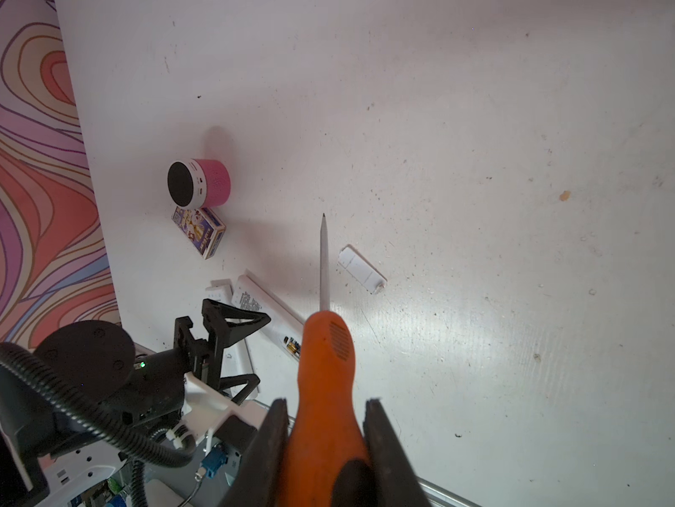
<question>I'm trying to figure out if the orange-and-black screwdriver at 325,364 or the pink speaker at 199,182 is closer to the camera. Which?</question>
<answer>Checking the orange-and-black screwdriver at 325,364 against the pink speaker at 199,182, the one with less depth is the orange-and-black screwdriver.</answer>
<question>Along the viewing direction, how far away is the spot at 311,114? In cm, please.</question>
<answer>Measured from the camera, the spot at 311,114 is 31.8 centimetres away.</answer>
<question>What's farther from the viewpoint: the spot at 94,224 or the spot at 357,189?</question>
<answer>Measured from the camera, the farther of the spot at 94,224 and the spot at 357,189 is the spot at 94,224.</answer>
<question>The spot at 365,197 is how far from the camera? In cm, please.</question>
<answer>The z-distance from the camera to the spot at 365,197 is 31.0 centimetres.</answer>
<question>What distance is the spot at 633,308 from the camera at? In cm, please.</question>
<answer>Along the camera's viewing axis, the spot at 633,308 is 23.0 centimetres out.</answer>
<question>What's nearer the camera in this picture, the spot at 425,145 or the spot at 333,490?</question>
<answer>In this photo, of the spot at 425,145 and the spot at 333,490, the one closer to the camera is the spot at 333,490.</answer>
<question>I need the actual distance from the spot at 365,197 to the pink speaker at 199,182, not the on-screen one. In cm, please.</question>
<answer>The vector from the spot at 365,197 to the pink speaker at 199,182 has a length of 21.1 centimetres.</answer>
